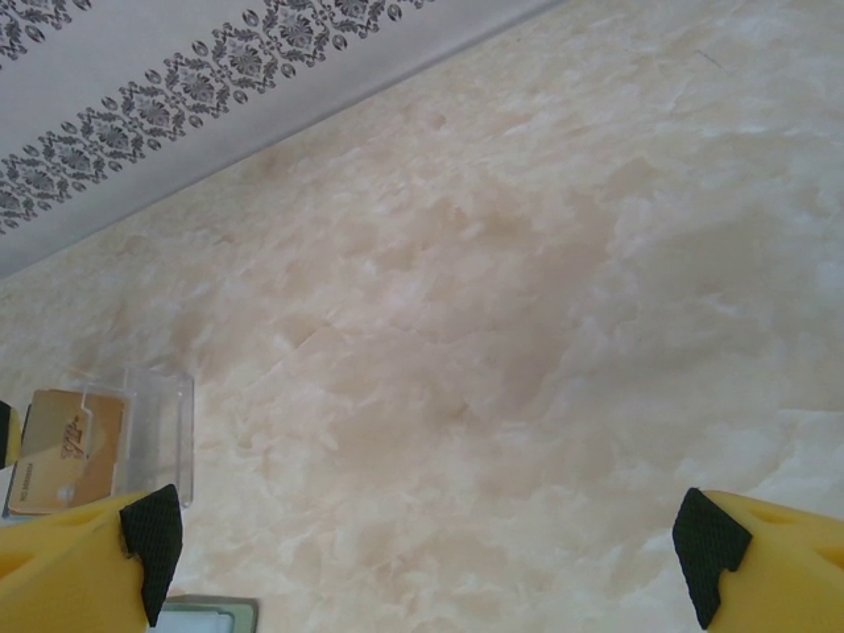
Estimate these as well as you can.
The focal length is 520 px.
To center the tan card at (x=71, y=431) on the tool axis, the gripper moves 23.9 cm left and 14.8 cm down.
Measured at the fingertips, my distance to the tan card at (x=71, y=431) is 35.4 cm.
